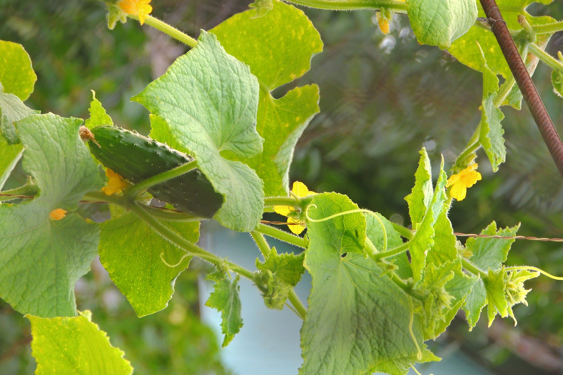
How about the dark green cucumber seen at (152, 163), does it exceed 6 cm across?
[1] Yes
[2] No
[2]
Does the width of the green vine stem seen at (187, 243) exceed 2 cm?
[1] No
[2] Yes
[1]
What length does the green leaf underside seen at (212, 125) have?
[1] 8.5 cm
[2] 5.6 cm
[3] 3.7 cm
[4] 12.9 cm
[4]
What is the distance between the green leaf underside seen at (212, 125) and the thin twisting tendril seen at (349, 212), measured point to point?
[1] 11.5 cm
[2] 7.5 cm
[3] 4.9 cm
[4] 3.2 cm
[1]
